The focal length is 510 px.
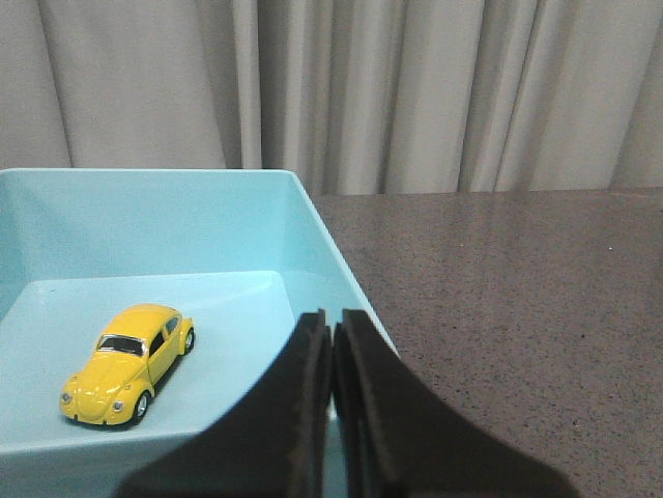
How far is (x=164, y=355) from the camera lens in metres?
0.322

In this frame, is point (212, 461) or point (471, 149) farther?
point (471, 149)

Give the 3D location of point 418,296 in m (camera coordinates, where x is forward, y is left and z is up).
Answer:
(0.467, -0.079, -0.064)

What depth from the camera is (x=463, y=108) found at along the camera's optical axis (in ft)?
2.436

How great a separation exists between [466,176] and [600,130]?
9.73 inches

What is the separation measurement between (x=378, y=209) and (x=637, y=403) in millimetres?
392

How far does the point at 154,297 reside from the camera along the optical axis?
42.3 cm

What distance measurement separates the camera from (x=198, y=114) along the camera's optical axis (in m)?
0.634

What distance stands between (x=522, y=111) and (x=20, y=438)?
73.6cm

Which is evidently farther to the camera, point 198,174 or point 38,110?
point 38,110

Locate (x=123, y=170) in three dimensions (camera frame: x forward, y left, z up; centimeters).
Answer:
(42.1, 17.2, 4.6)

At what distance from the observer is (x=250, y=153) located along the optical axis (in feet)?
2.230

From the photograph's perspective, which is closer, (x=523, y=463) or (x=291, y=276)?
(x=523, y=463)

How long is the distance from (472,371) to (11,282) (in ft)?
1.158

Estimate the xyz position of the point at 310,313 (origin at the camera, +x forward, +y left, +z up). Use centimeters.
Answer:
(11.9, 0.5, -2.1)

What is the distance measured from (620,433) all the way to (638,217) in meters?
0.514

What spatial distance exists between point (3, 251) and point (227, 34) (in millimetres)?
372

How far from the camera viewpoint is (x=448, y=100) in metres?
0.731

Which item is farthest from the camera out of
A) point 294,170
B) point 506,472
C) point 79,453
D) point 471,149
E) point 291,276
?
point 471,149

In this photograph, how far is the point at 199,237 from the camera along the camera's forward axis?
1.491 feet

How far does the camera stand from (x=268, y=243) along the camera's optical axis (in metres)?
0.473

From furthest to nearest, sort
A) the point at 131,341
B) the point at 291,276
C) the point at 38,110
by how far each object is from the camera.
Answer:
the point at 38,110
the point at 291,276
the point at 131,341

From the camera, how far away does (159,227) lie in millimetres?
442
